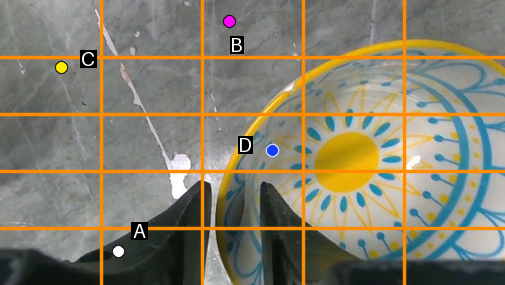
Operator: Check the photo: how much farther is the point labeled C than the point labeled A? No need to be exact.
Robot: approx. 11 cm
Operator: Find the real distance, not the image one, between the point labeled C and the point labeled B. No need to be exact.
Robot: approx. 9 cm
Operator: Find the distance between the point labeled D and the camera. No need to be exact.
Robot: approx. 15 cm
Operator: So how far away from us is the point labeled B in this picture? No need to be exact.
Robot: approx. 18 cm
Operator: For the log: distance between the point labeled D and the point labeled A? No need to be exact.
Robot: approx. 9 cm
